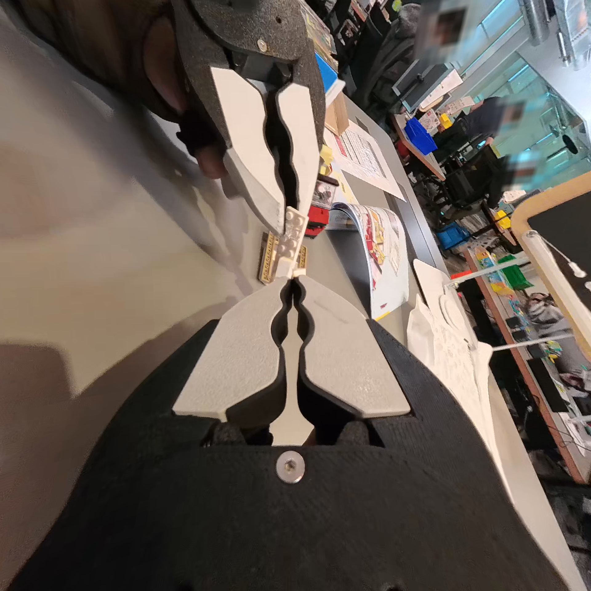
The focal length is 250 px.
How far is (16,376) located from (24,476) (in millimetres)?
44

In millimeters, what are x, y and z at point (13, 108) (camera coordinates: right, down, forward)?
(-189, -125, 166)

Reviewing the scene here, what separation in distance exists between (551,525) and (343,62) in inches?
121.16

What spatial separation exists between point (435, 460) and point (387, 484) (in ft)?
0.049

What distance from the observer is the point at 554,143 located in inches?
192.38

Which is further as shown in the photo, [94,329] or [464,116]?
[464,116]

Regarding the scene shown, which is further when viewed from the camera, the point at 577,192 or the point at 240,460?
the point at 577,192

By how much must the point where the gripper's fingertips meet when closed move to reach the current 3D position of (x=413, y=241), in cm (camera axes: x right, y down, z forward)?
(25.5, -10.8, 38.9)

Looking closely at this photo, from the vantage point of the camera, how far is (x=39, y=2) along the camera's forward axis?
0.574ft

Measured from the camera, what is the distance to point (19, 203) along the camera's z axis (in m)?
0.147

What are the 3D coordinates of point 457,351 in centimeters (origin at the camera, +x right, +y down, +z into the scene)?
(26.7, 9.2, 40.9)

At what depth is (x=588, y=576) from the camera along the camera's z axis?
2204 millimetres

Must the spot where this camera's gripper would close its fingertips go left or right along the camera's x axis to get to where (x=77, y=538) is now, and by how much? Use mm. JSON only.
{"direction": "left", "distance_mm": 37}

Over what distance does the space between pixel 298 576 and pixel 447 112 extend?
21.176 ft

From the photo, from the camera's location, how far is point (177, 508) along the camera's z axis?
0.044m

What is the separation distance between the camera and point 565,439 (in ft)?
3.602

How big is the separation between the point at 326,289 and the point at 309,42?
0.557 ft

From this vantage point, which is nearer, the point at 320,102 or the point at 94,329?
the point at 94,329

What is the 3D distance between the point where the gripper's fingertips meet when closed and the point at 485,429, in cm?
42.7

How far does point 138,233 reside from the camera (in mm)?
182

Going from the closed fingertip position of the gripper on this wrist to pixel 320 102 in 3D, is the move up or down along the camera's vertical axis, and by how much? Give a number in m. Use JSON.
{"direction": "up", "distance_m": 0.122}

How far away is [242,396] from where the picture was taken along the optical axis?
6.8 cm

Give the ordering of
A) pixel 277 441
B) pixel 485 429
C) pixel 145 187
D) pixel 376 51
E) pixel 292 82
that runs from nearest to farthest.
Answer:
pixel 292 82, pixel 277 441, pixel 145 187, pixel 485 429, pixel 376 51

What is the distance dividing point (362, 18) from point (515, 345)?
424.7cm

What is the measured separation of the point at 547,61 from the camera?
492.3 centimetres

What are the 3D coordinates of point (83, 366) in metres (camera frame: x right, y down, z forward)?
(-0.114, 0.038, 0.134)

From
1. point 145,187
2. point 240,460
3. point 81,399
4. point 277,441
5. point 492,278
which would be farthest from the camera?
point 492,278
